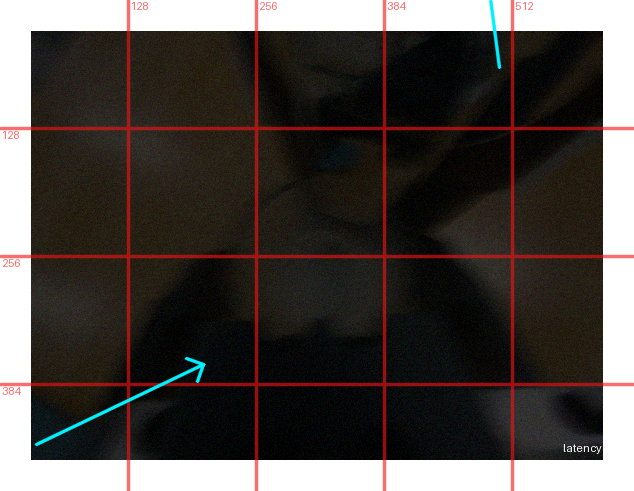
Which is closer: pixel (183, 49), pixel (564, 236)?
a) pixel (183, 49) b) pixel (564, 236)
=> b)
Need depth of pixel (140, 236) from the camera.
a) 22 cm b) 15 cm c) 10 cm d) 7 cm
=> a)
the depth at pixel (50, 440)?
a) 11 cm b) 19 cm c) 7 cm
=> b)
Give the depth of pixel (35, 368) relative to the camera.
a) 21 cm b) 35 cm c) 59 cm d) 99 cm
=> a)
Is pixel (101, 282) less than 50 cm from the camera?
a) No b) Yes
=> b)
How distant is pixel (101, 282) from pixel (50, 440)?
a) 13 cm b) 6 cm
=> a)
